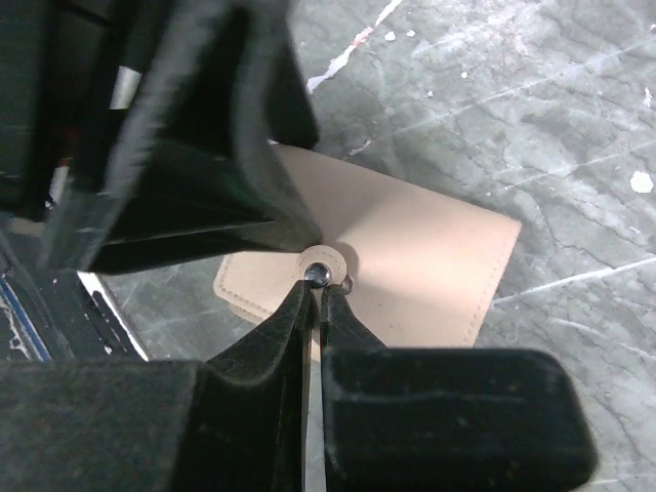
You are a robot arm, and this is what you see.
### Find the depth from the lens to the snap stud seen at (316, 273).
Depth: 14.7 centimeters.

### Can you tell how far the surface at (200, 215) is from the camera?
Estimated at 10.3 centimeters.

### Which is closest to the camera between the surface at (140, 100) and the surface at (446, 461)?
The surface at (446, 461) sits closer.

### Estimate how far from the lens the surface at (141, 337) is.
About 21.6 centimeters.

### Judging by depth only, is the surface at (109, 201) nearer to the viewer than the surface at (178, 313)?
Yes.

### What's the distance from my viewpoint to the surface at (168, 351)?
Roughly 21.1 centimeters from the viewpoint.

